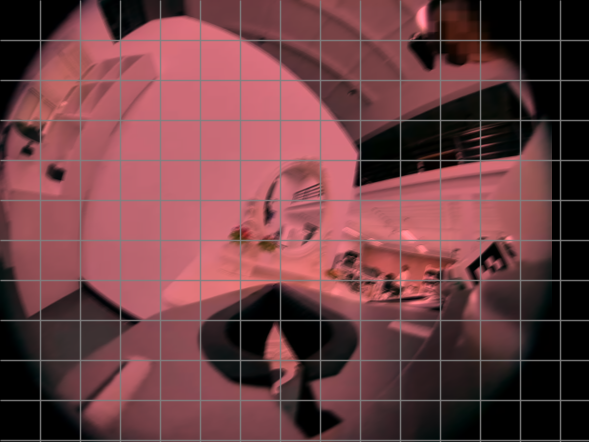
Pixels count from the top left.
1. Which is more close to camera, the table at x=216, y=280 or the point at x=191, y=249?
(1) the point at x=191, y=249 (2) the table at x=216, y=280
(2)
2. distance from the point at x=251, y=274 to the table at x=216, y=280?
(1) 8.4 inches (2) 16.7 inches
(1)
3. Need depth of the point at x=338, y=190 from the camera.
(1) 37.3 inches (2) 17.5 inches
(1)
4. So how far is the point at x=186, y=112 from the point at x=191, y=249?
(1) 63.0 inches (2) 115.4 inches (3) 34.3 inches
(3)
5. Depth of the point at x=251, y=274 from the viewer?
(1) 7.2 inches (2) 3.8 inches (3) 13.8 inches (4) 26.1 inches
(4)
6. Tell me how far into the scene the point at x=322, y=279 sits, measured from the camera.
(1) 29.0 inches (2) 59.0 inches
(1)
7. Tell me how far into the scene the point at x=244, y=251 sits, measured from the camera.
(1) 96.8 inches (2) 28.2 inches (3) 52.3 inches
(2)
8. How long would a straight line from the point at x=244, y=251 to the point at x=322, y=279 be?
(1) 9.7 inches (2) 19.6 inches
(2)
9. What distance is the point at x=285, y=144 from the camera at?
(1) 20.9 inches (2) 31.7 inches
(2)
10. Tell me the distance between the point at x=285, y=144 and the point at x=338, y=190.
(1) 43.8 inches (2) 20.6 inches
(2)
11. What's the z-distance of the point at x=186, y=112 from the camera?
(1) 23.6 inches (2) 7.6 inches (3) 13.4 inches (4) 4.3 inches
(1)
